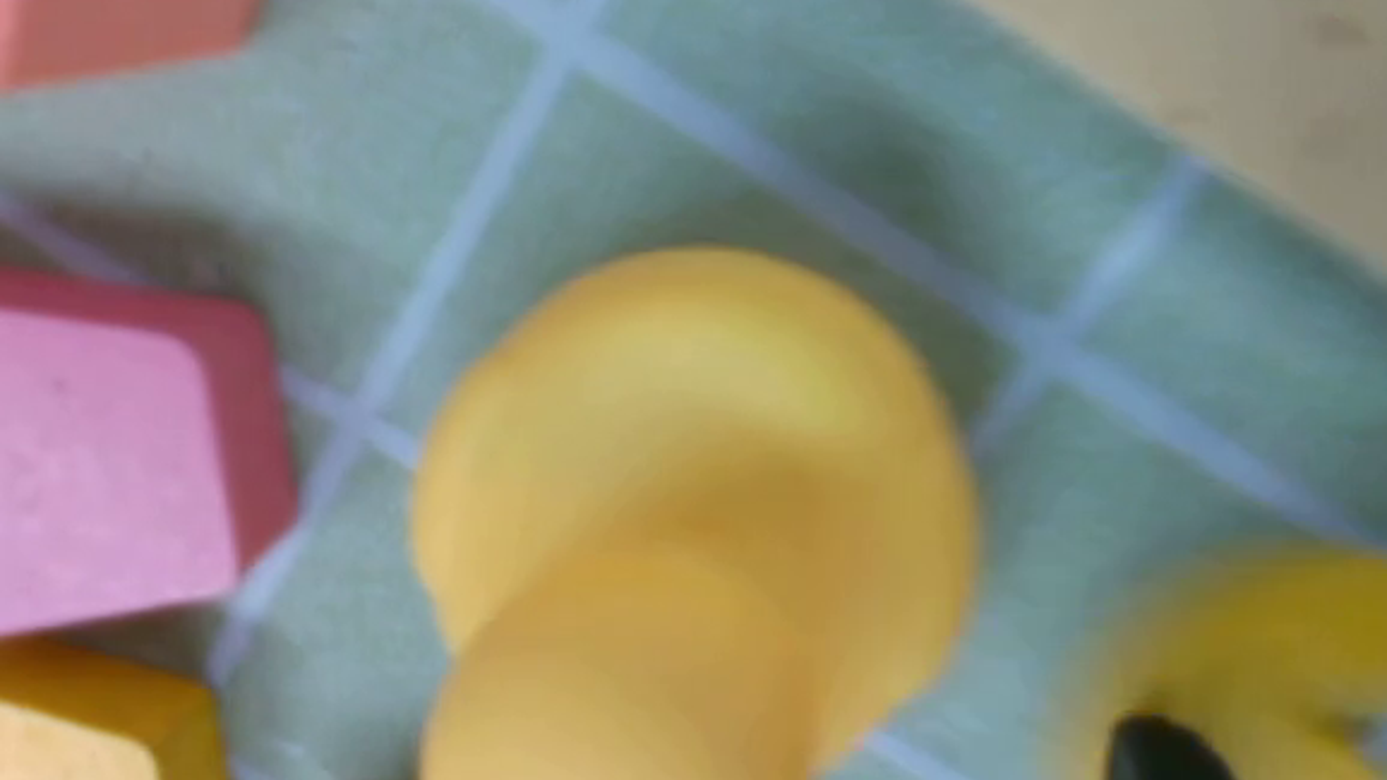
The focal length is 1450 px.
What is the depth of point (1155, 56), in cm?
11.3
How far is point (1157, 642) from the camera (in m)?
0.134
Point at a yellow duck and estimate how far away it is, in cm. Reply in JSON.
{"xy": [697, 512], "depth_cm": 11.2}
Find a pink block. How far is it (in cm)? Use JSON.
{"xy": [147, 471], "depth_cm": 12.6}
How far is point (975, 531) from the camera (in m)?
0.125
